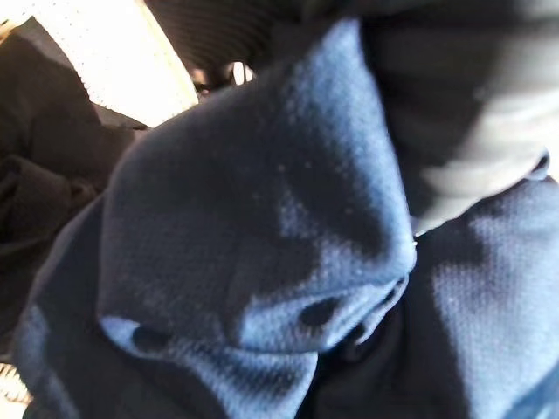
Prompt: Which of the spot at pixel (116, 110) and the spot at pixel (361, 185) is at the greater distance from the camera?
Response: Farther: the spot at pixel (116, 110)

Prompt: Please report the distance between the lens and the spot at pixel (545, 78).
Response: 43 millimeters.

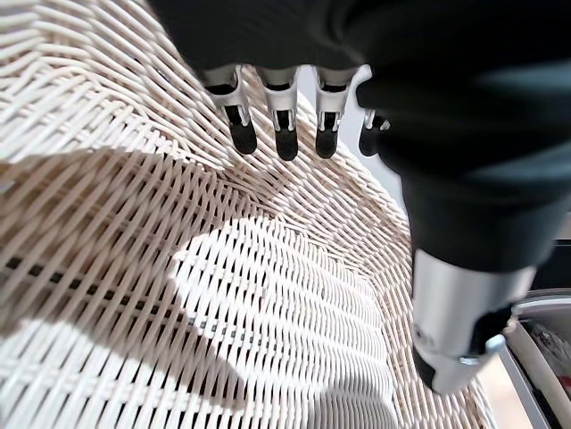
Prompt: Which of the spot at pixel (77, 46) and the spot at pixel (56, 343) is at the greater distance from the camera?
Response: Farther: the spot at pixel (77, 46)

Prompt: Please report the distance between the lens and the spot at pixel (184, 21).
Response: 66 millimeters.

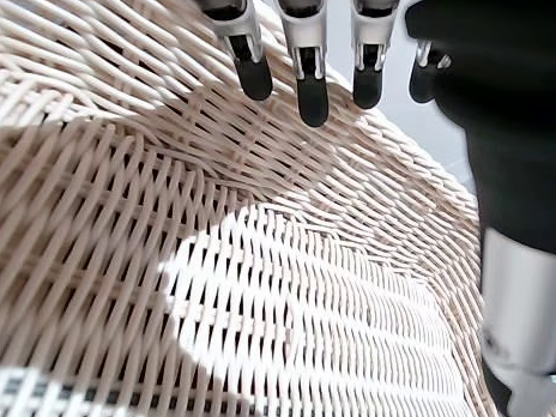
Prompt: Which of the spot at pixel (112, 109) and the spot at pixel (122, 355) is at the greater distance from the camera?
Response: Farther: the spot at pixel (112, 109)

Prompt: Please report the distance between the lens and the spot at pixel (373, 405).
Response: 162 millimeters.

